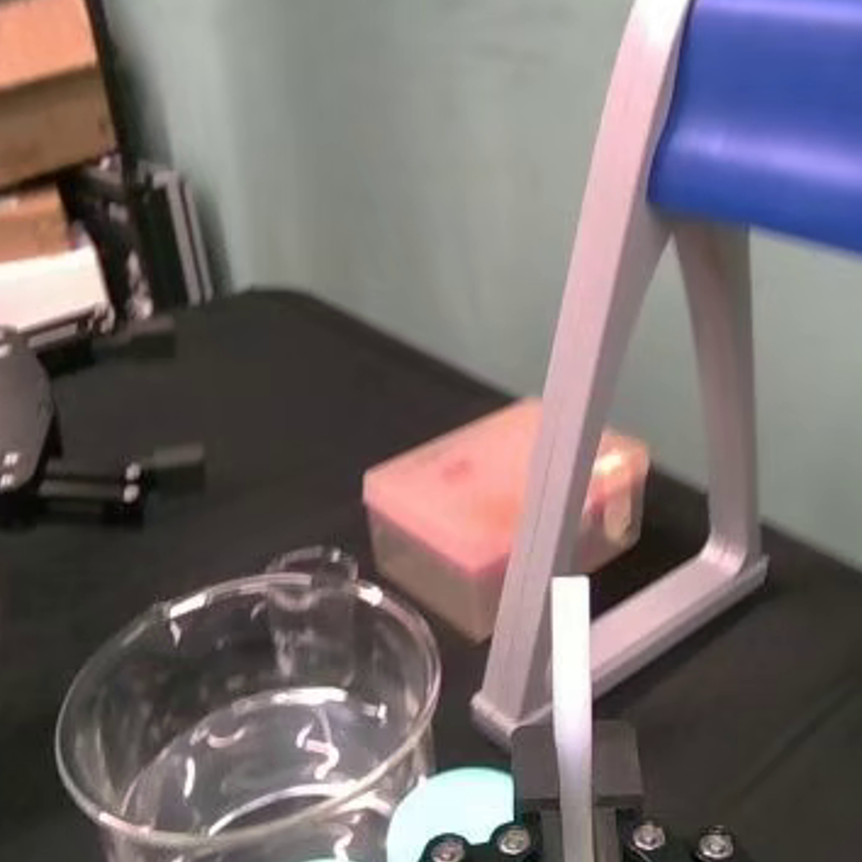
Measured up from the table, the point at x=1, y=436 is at 12 cm.
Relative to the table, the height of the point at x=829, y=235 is 21 cm.
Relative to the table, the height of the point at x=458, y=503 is 5 cm.
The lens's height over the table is 29 cm.
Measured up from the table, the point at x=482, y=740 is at 0 cm.
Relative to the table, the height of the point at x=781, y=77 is 25 cm.
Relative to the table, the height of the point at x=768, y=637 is 0 cm.
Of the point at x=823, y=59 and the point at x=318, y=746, the point at x=823, y=59 is higher.
